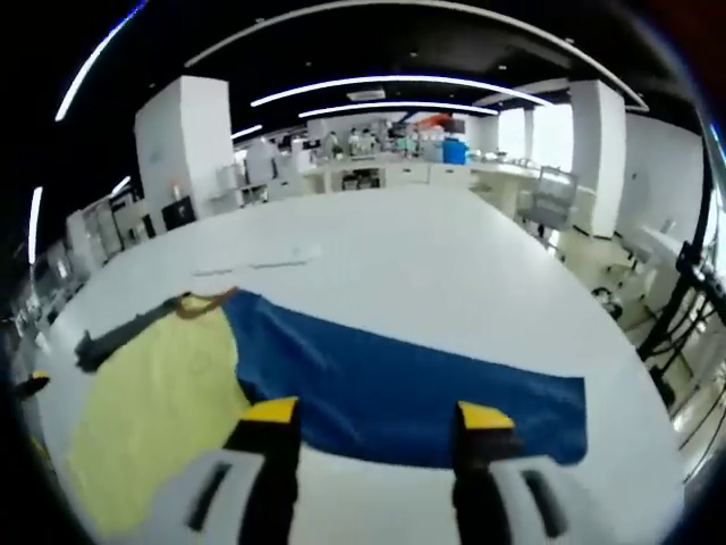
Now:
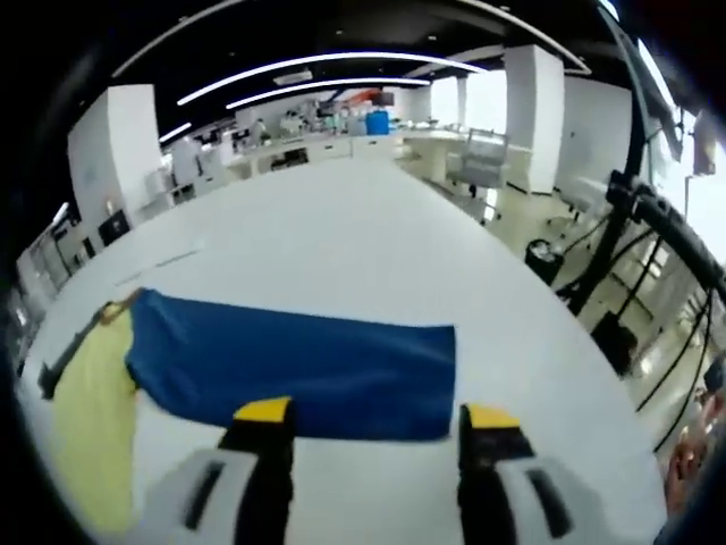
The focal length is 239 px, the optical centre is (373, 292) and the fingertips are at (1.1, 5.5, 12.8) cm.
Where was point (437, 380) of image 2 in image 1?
[569, 424]
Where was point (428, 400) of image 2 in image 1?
[564, 440]
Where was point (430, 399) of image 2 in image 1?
[565, 440]
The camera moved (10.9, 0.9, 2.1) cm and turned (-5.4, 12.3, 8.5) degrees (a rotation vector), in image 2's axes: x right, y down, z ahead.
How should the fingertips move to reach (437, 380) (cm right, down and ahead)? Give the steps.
In image 1: (569, 424)
Lens distortion: too large to triangulate
Estimated depth ~ 14.5 cm
Right of the camera ~ 4.2 cm
Down from the camera ~ 5.8 cm
Offset = (right, down, depth) - fingertips = (4.2, 5.8, 14.5) - (1.1, 5.5, 12.8) = (3.1, 0.3, 1.7) cm
If I closed now, would that point be between the fingertips? no
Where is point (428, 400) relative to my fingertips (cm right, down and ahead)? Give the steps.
In image 1: (564, 440)
Lens distortion: too large to triangulate
Estimated depth ~ 13.4 cm
Right of the camera ~ 3.4 cm
Down from the camera ~ 6.7 cm
Offset = (right, down, depth) - fingertips = (3.4, 6.7, 13.4) - (1.1, 5.5, 12.8) = (2.3, 1.2, 0.6) cm
If I closed now, would that point be between the fingertips? maybe
